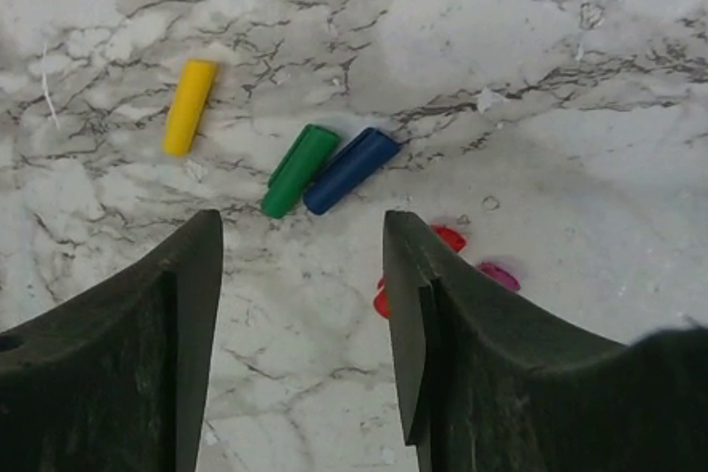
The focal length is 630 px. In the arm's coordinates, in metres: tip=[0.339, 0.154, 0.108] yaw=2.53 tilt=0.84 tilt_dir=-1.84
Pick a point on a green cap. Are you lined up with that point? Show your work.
Green cap: at (316, 142)
Spot straight below the gripper: (395, 170)
Offset right in the image ≈ -0.028 m
Offset up in the image ≈ 0.010 m
Image right, in the arm's axes = (cos(yaw), sin(yaw)) = (cos(2.53), sin(2.53)) = (-0.819, 0.574)
Image up, in the arm's axes = (-sin(yaw), cos(yaw)) = (-0.574, -0.819)
Move = offset right × image right + offset up × image up = -0.028 × (-0.819, 0.574) + 0.010 × (-0.574, -0.819) = (0.017, -0.024) m
Target = tip + move = (0.339, 0.154) + (0.017, -0.024) = (0.356, 0.130) m
Length of the move = √(0.017² + (-0.024)²) = 0.029 m
Lined up (within 0.02 m)? 0.029 ≥ 0.02, so no
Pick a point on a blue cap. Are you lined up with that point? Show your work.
Blue cap: at (372, 149)
Spot straight below the gripper: (395, 170)
Offset right in the image ≈ -0.006 m
Offset up in the image ≈ 0.009 m
Image right, in the arm's axes = (cos(yaw), sin(yaw)) = (cos(2.53), sin(2.53)) = (-0.819, 0.574)
Image up, in the arm's axes = (-sin(yaw), cos(yaw)) = (-0.574, -0.819)
Move = offset right × image right + offset up × image up = -0.006 × (-0.819, 0.574) + 0.009 × (-0.574, -0.819) = (0.000, -0.011) m
Target = tip + move = (0.339, 0.154) + (0.000, -0.011) = (0.339, 0.143) m
Length of the move = √(0.000² + (-0.011)²) = 0.011 m
Lined up (within 0.02 m)? 0.011 < 0.02, so yes
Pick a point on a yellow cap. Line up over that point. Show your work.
Yellow cap: at (198, 70)
Spot straight below the gripper: (395, 170)
Offset right in the image ≈ -0.076 m
Offset up in the image ≈ 0.037 m
Image right, in the arm's axes = (cos(yaw), sin(yaw)) = (cos(2.53), sin(2.53)) = (-0.819, 0.574)
Image up, in the arm's axes = (-sin(yaw), cos(yaw)) = (-0.574, -0.819)
Move = offset right × image right + offset up × image up = -0.076 × (-0.819, 0.574) + 0.037 × (-0.574, -0.819) = (0.041, -0.074) m
Target = tip + move = (0.339, 0.154) + (0.041, -0.074) = (0.380, 0.080) m
Length of the move = √(0.041² + (-0.074)²) = 0.085 m
Lined up before the move (within 0.02 m)? 0.085 ≥ 0.02, so no
